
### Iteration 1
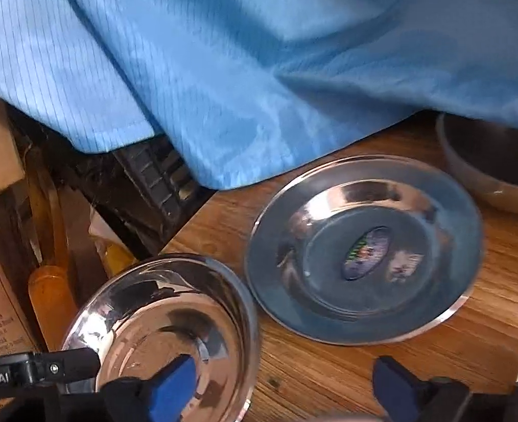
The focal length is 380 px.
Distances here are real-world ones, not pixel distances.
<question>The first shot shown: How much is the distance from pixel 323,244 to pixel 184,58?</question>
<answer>About 18.1 centimetres</answer>

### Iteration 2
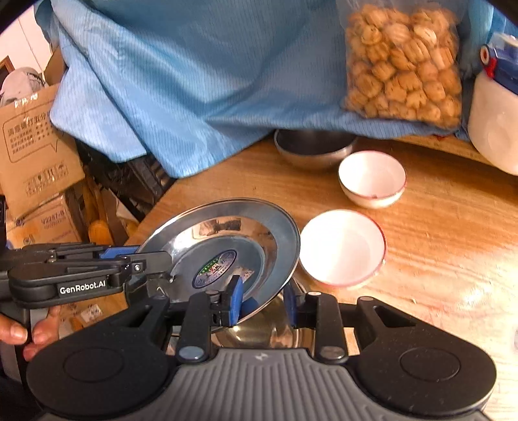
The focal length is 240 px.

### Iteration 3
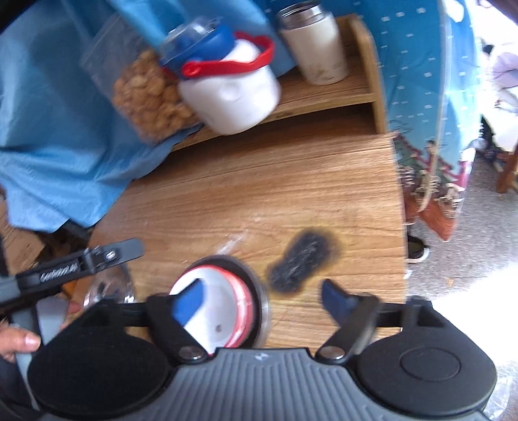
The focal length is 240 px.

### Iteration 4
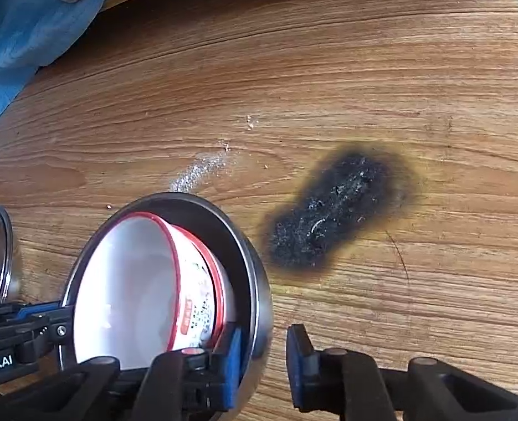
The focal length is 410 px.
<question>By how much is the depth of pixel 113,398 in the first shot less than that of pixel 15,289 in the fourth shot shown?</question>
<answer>22.7 centimetres</answer>
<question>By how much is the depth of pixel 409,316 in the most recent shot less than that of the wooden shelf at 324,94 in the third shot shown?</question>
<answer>8.8 centimetres</answer>
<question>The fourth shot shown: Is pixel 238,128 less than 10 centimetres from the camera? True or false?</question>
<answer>False</answer>
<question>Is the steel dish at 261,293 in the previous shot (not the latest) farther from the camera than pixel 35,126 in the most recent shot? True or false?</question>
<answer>False</answer>
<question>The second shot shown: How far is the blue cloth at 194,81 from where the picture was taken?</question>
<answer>About 33.6 centimetres</answer>
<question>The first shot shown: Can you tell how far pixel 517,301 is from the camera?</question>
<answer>About 18.3 centimetres</answer>
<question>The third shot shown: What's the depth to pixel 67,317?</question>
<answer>About 52.6 centimetres</answer>
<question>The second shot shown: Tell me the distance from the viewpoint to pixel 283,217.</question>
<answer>About 17.6 centimetres</answer>
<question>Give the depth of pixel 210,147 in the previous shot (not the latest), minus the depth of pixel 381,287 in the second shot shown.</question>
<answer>22.2 centimetres</answer>
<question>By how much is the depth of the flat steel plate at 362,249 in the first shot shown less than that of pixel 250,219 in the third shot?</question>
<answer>6.2 centimetres</answer>
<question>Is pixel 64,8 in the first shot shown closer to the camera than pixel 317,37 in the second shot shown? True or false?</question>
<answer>True</answer>
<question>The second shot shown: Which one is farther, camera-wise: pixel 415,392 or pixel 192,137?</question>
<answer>Pixel 192,137</answer>
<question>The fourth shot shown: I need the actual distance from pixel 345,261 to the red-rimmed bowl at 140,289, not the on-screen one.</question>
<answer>About 9.8 centimetres</answer>
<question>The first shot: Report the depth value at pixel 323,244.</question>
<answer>About 26.5 centimetres</answer>
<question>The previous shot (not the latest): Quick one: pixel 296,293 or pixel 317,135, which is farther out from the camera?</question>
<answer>Pixel 317,135</answer>
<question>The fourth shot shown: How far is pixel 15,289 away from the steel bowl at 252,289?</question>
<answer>About 26.6 centimetres</answer>
